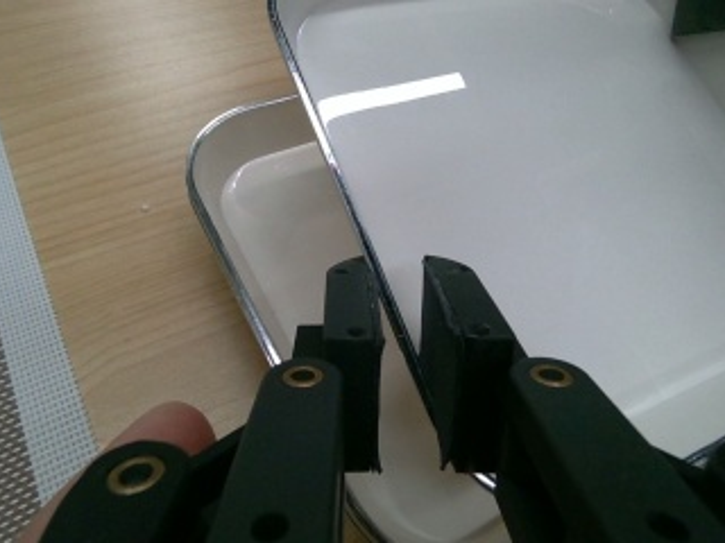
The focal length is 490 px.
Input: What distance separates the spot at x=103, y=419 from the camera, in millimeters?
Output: 128 millimeters.
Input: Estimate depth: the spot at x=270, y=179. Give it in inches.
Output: 6.9 inches.
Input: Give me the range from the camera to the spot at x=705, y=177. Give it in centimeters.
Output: 16.3 centimeters.
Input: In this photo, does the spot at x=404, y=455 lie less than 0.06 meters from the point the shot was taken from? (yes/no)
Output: No.
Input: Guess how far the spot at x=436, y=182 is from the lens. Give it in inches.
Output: 5.2 inches.
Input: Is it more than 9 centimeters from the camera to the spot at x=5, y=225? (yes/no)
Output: Yes.
